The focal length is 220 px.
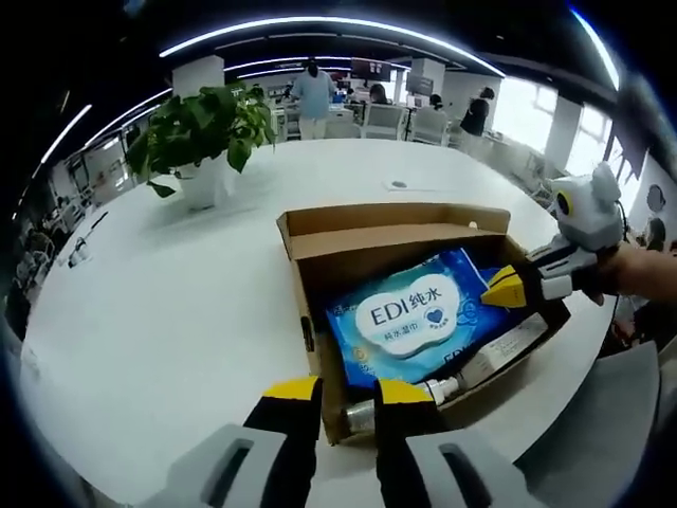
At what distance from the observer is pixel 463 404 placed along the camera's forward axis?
18.9 centimetres

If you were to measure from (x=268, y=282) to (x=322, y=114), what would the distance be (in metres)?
2.643

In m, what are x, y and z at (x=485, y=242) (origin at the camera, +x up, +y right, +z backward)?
(0.045, 0.184, -0.259)

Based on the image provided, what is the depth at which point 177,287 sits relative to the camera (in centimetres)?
27.7

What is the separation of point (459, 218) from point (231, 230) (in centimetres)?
42.7

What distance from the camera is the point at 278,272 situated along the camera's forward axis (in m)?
0.309

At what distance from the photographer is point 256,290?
284 mm

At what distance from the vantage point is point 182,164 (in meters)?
0.314

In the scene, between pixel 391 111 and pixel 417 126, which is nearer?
pixel 391 111

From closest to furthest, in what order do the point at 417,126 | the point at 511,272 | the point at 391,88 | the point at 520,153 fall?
the point at 511,272
the point at 417,126
the point at 520,153
the point at 391,88

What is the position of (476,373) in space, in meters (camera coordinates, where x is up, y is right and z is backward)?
(-0.093, 0.123, -0.175)

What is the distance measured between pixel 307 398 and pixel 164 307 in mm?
310

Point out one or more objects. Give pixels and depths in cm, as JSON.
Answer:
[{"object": "open shoe box", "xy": [316, 229], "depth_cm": 34.0}, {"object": "white bench", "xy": [159, 308], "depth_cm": 24.6}, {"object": "blue wipes pack", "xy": [418, 314], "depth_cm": 20.6}]

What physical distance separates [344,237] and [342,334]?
12.5 centimetres

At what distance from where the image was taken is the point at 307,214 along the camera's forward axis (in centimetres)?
32.9

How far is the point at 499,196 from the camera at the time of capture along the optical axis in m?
0.606

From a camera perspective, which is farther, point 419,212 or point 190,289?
point 419,212

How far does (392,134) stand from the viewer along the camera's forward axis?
219.2cm
